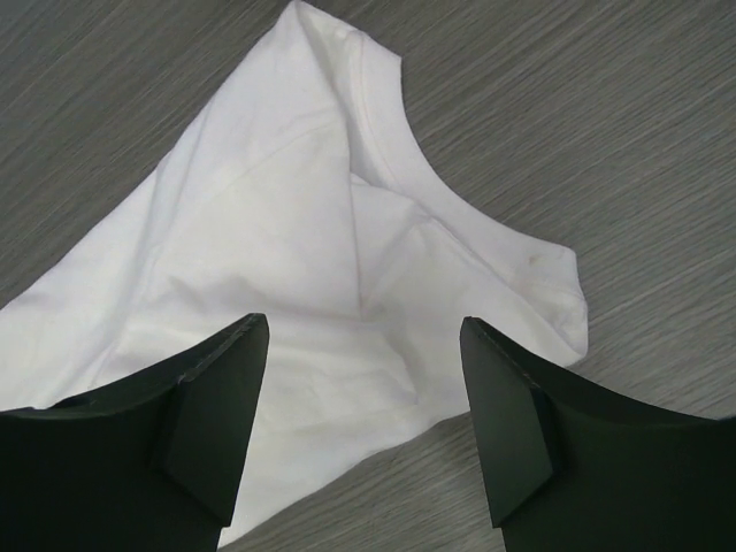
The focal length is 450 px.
distance camera to pixel (236, 418) ... 0.118 meters.
viewer distance to pixel (238, 292) ... 0.283 meters.
dist pixel (582, 369) to pixel (582, 411) ... 0.171 meters.
